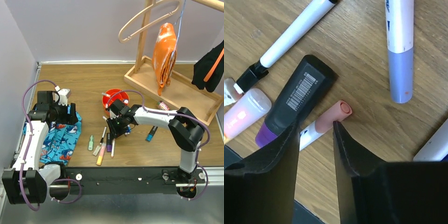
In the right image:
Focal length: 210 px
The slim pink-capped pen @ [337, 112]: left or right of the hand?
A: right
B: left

A

